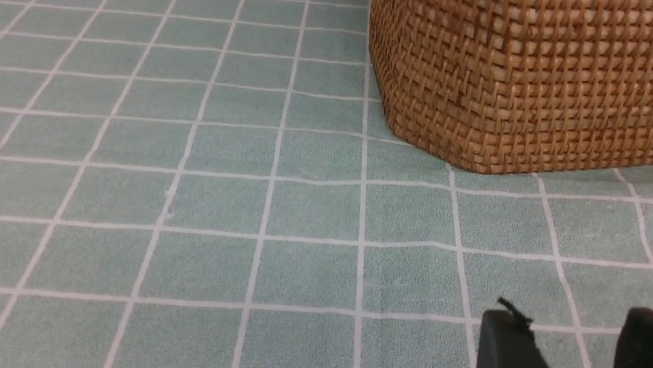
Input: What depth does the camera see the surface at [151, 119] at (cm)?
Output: 33cm
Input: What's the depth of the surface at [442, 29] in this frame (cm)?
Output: 28cm
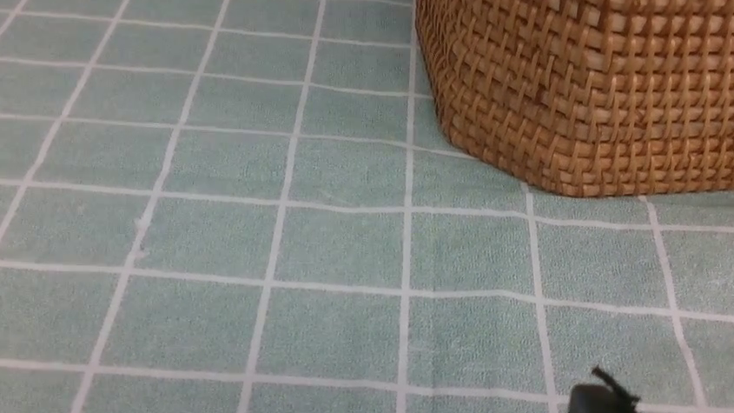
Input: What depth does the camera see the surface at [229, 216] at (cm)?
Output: 29cm
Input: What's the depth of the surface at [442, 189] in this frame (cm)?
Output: 31cm
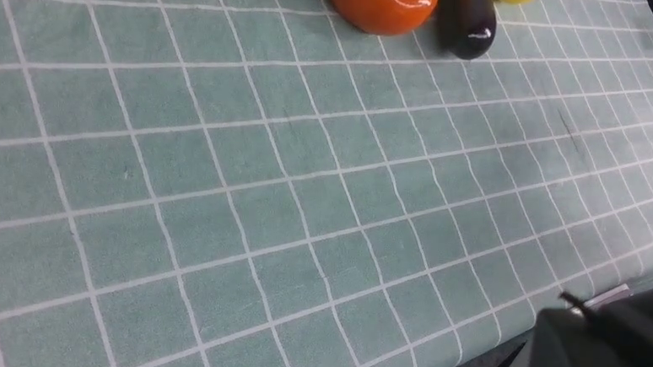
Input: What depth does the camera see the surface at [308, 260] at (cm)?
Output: 45cm
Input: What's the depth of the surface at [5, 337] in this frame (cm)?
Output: 32cm
